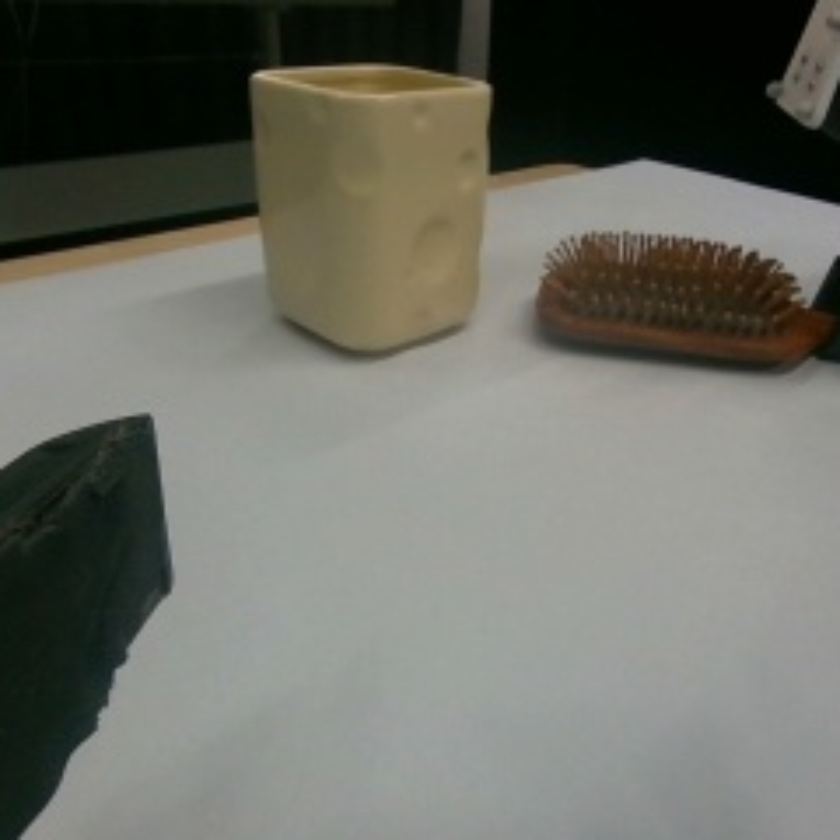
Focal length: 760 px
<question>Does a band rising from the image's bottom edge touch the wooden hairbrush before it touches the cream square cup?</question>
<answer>Yes.</answer>
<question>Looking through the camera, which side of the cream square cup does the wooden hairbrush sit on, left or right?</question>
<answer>Right.</answer>
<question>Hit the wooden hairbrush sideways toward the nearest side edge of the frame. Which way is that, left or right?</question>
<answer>Right.</answer>
